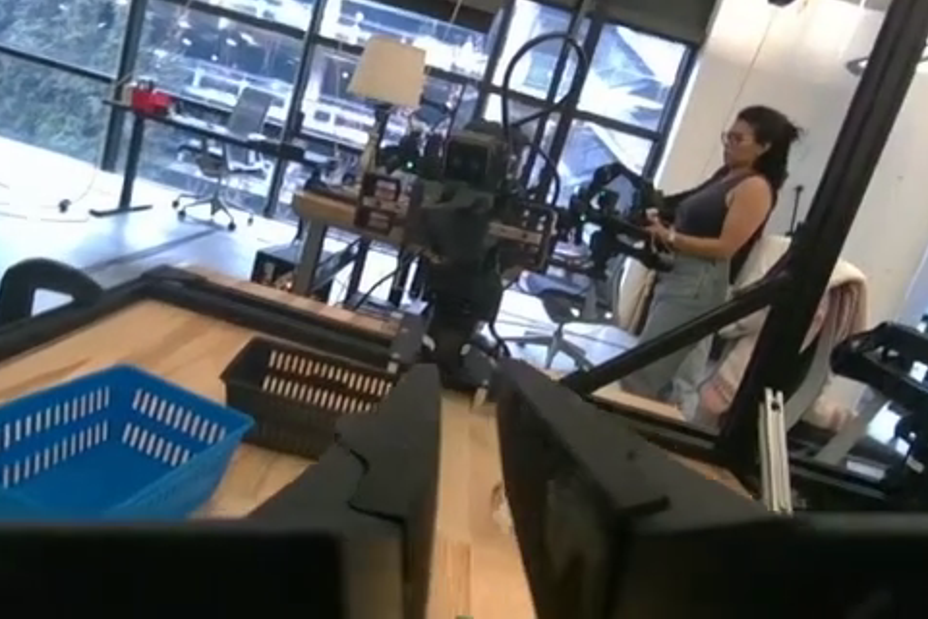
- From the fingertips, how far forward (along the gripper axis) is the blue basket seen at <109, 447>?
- 26.7 centimetres.
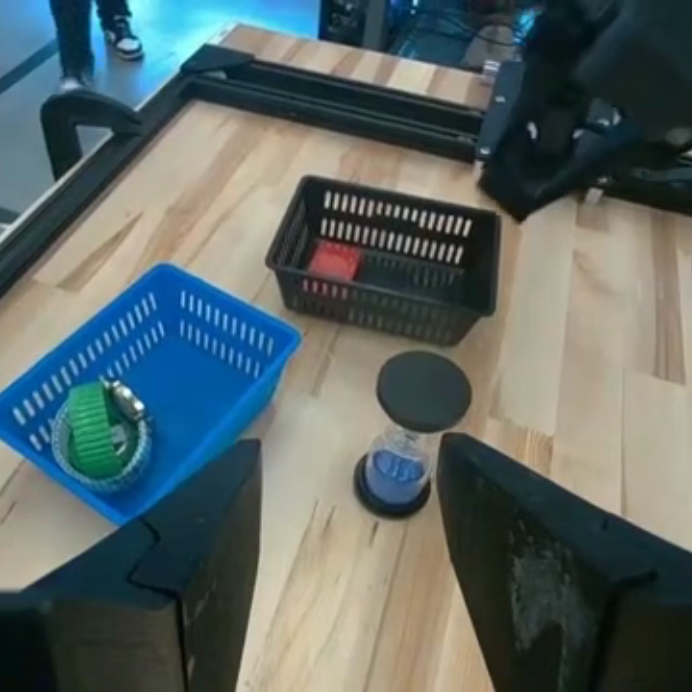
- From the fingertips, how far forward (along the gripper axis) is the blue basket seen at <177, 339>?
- 31.4 centimetres.
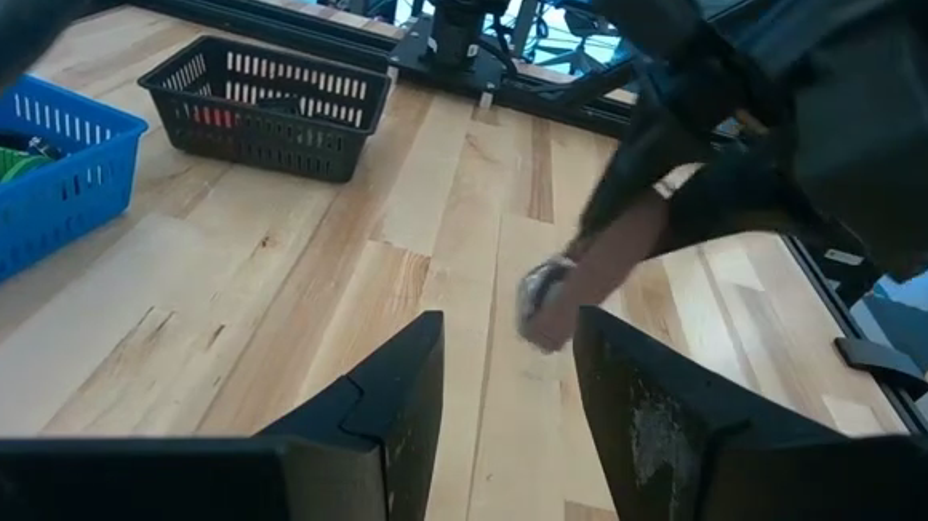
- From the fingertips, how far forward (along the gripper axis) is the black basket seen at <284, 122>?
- 25.4 centimetres.
